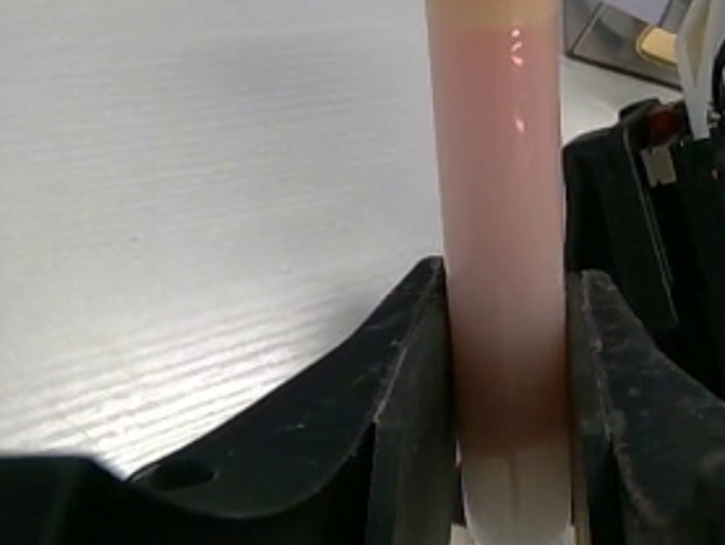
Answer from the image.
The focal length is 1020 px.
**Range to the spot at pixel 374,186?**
Looks like 376 millimetres.

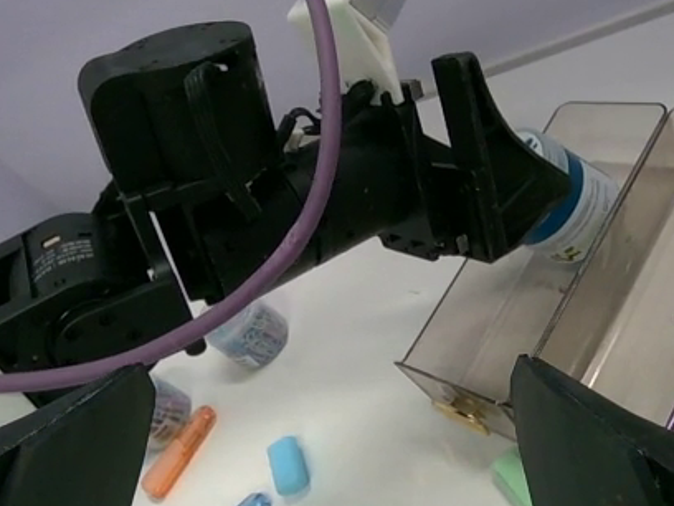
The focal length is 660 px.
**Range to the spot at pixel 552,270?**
Looks like 451 millimetres.

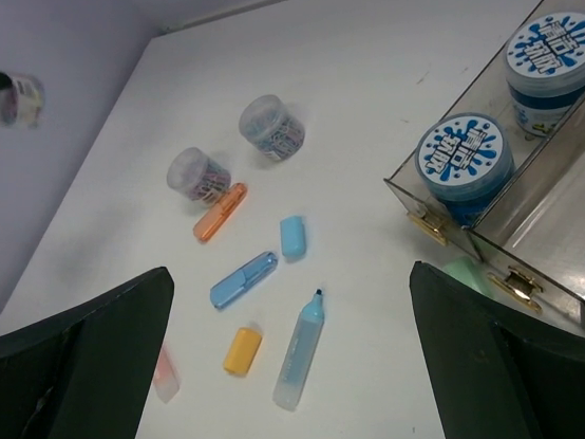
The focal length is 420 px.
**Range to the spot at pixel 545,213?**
Looks like 308 millimetres.

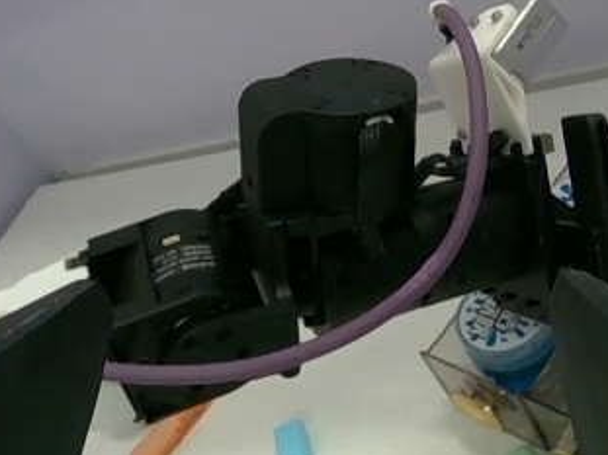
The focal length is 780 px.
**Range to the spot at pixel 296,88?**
Looks like 304 millimetres.

